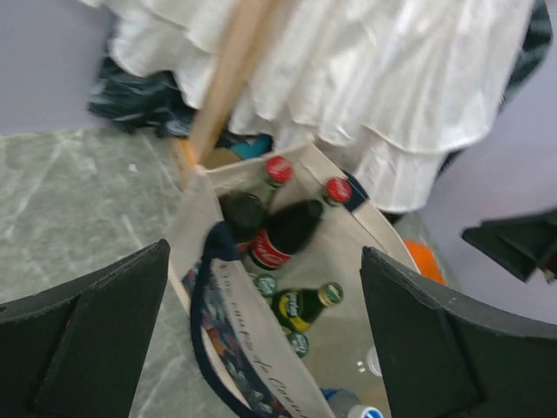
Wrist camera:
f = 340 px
Of the surface at [90, 311] and the surface at [479, 30], the one in front from the camera's view is the surface at [90, 311].
In this image, the depth of the surface at [104, 158] is roughly 0.54 m.
Of the surface at [381, 63] and the surface at [124, 245], the lower depth value goes to the surface at [381, 63].
In this image, the depth of the surface at [391, 142] is roughly 0.41 m.
The z-distance from the camera to the surface at [71, 61] is 0.45 m.
The straight-line distance between the surface at [71, 61] and the surface at [391, 142] is 0.43 m.
